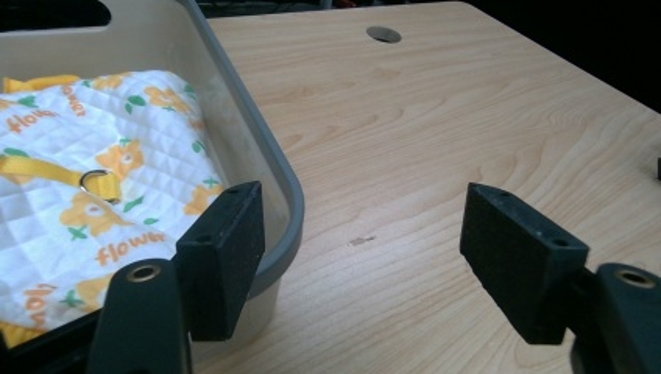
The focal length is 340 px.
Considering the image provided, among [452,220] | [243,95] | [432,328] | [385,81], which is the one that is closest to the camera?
[243,95]

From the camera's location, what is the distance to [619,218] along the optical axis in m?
0.291

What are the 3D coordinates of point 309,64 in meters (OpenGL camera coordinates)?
(-0.024, 0.137, -0.376)

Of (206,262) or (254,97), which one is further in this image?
(254,97)

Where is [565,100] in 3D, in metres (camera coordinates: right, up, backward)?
(0.291, 0.108, -0.417)

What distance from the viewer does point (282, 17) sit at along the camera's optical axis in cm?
44.3

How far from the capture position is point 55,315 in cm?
12.4

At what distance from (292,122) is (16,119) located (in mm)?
185

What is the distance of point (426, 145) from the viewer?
1.031ft

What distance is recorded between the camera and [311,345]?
0.603 ft

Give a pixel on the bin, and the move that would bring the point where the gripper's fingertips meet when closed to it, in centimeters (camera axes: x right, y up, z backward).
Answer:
(258, 147), offset (-4.5, 2.7, -5.3)

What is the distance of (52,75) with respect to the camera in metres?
0.258

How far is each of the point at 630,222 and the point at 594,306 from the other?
0.312 meters

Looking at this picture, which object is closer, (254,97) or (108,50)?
(108,50)

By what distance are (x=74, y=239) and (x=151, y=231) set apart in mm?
31

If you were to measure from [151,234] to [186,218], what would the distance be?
0.088 ft

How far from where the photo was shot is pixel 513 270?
0.250ft

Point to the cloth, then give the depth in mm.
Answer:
(94,179), 193 mm

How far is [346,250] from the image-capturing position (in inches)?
8.95
